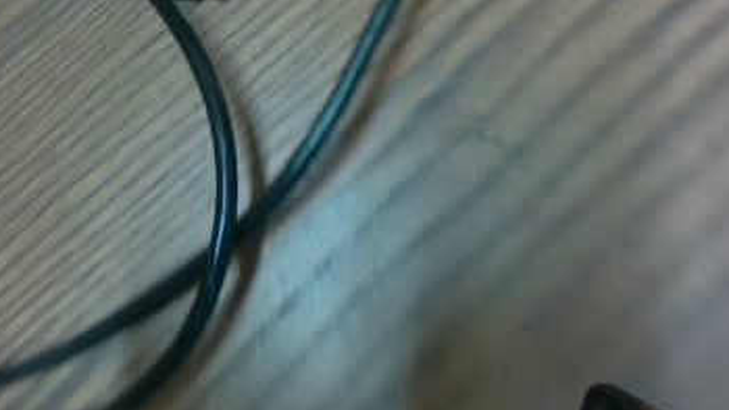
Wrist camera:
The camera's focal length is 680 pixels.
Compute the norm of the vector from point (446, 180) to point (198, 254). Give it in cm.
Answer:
6.5 centimetres
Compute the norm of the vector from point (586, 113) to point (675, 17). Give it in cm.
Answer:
3.2 centimetres
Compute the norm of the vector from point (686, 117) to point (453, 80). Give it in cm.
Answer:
5.3 centimetres
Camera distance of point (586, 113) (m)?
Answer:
0.172 metres
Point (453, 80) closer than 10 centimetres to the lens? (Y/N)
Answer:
N
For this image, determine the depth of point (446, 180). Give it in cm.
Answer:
17.1 centimetres
